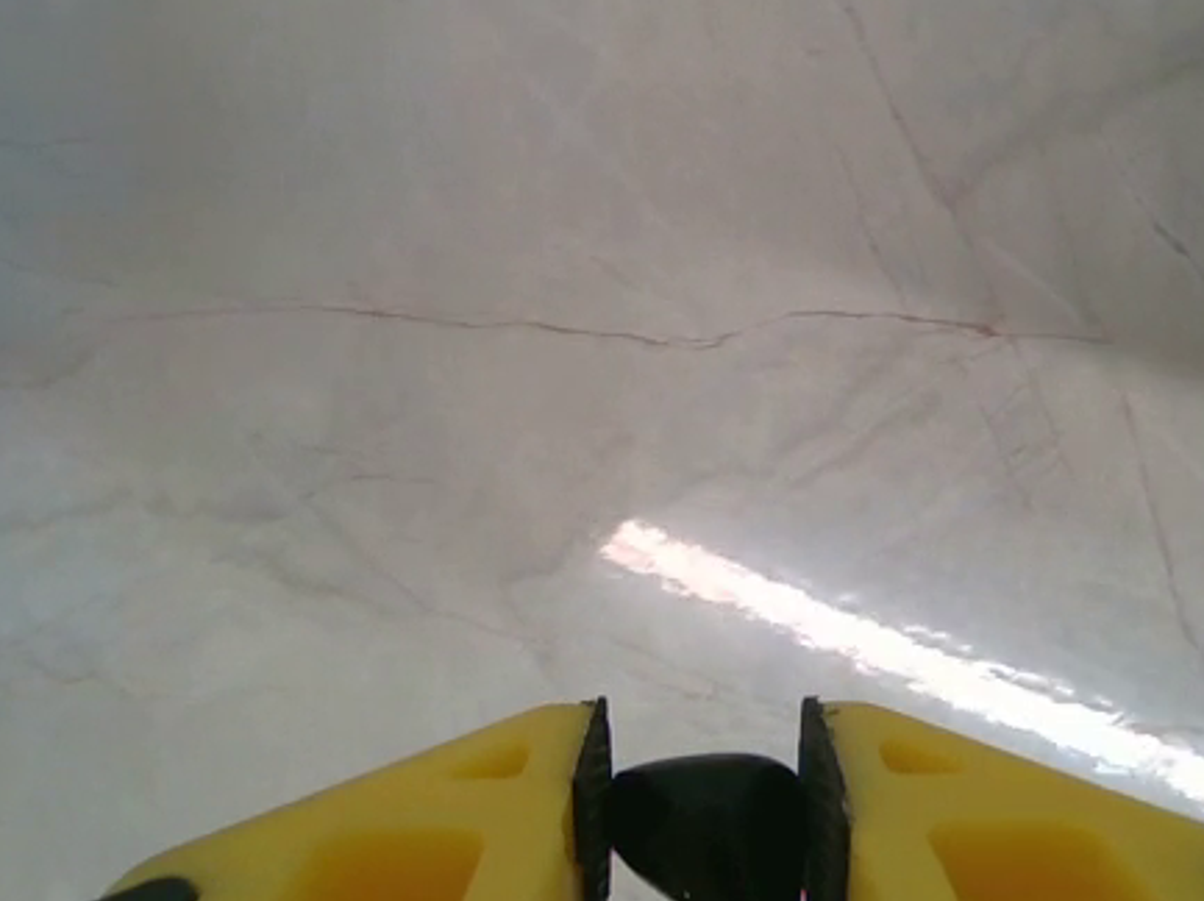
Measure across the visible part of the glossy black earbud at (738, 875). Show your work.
Real span ≈ 1.3 cm
Opposite edges: (638, 875), (802, 875)
Apparent span = 802 − 638 = 164 px
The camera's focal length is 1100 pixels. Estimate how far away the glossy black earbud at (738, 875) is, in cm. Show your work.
Distance from the camera = focal length × real span / apparent span = 1100 × 1.3 / 164 = 8.7 cm
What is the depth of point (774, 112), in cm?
14.1
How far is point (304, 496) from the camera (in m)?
0.19
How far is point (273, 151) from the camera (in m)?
0.18
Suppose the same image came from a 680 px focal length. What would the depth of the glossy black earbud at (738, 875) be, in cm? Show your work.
Distance from the camera = focal length × real span / apparent span = 680 × 1.3 / 164 = 5.4 cm
